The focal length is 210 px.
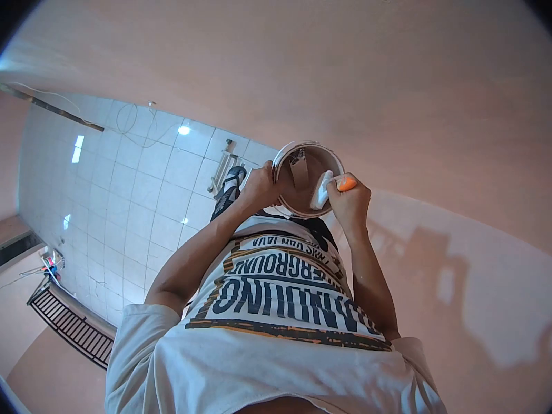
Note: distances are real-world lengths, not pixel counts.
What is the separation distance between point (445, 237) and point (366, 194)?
2.828 ft

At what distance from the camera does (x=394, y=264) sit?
1.20 m

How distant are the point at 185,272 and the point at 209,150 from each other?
2.13 m

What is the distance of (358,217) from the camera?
0.39 metres

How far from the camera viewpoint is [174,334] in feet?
0.60

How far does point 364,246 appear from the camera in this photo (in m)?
0.38

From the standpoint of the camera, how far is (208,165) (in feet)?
7.42

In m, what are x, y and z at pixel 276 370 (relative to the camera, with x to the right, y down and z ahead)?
(-0.001, 0.149, 0.153)

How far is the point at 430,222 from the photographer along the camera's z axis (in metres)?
0.97

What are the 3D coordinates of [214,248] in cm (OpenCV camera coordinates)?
(-11.9, 7.9, 39.1)

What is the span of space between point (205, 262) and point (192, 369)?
0.25 m

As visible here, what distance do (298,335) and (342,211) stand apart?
0.856 feet

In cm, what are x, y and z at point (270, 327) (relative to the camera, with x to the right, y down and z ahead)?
(-0.7, 12.7, 19.9)

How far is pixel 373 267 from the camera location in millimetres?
381

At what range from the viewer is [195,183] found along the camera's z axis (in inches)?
90.71

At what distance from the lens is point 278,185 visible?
471 millimetres
